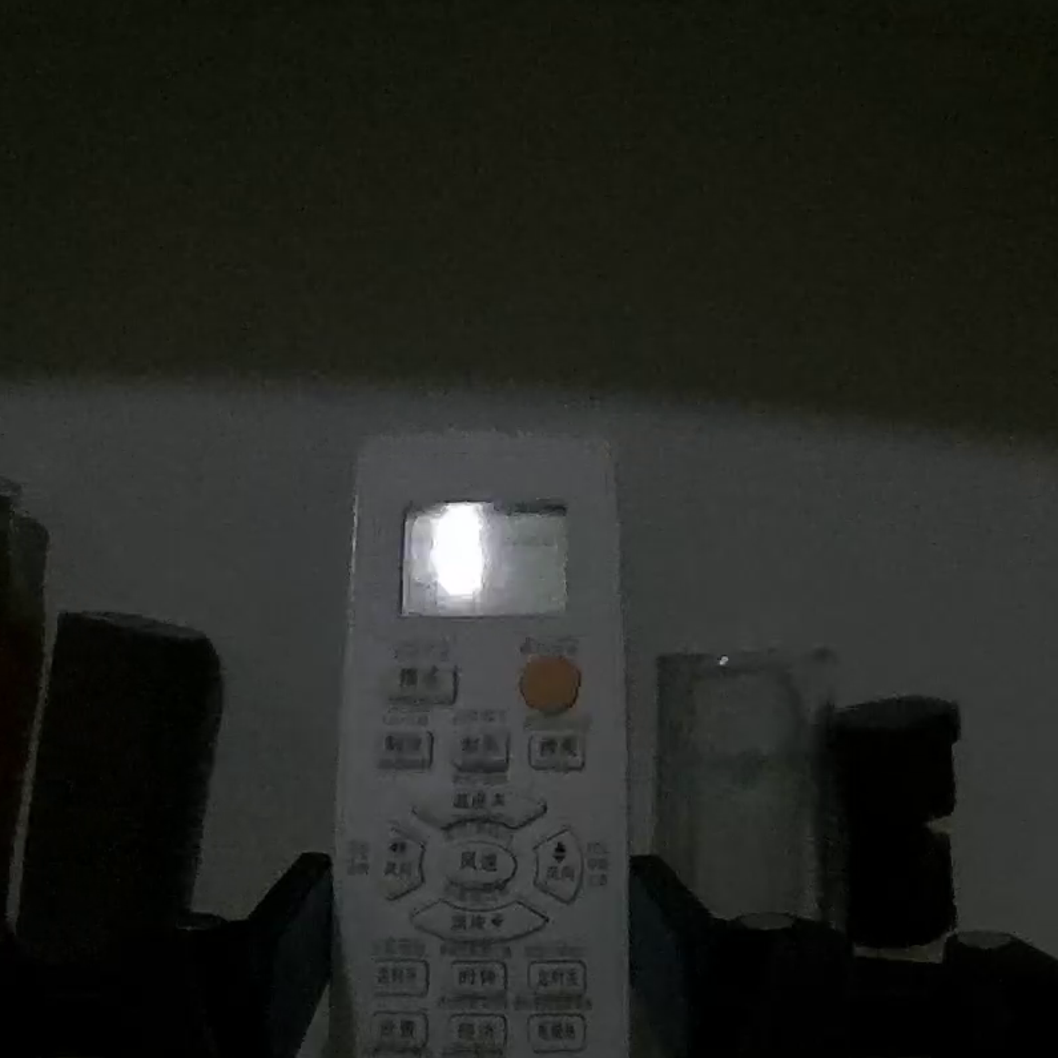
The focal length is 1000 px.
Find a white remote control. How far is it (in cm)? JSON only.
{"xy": [479, 789], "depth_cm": 13.7}
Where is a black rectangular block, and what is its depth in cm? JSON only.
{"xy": [119, 775], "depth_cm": 17.8}
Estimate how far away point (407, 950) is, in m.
0.131
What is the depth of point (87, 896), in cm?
17.8
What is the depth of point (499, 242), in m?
0.179
